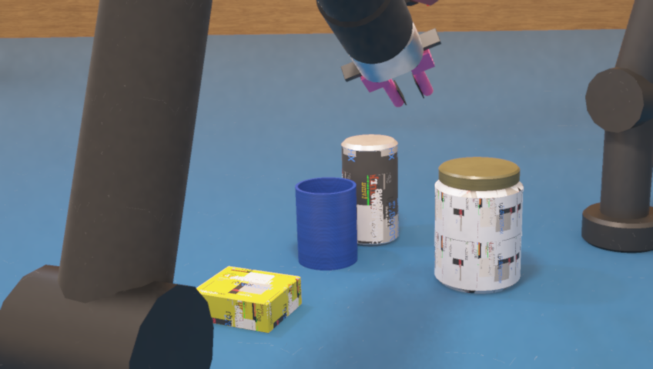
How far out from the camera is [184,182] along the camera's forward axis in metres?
0.404

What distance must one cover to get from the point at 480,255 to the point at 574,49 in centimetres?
193.1

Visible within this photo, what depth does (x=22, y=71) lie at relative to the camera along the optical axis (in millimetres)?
2532

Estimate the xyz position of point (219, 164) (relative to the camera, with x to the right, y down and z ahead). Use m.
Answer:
(-0.177, -0.034, 1.391)

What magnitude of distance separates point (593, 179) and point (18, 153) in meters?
0.981

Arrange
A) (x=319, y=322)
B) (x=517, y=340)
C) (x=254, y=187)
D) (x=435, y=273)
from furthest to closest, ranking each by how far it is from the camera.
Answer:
(x=254, y=187)
(x=435, y=273)
(x=319, y=322)
(x=517, y=340)

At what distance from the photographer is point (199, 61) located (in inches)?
16.01

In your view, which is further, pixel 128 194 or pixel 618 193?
pixel 618 193

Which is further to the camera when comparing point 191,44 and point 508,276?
point 508,276

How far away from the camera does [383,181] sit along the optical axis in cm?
97.3

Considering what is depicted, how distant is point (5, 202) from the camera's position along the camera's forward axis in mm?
1218

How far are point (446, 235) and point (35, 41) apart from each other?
2838mm

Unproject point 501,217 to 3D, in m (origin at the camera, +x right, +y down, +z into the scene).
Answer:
(0.172, 0.032, 0.830)

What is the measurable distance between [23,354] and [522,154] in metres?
1.120

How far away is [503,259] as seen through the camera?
844mm

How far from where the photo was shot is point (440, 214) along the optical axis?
0.854m

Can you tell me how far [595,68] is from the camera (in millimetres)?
2241
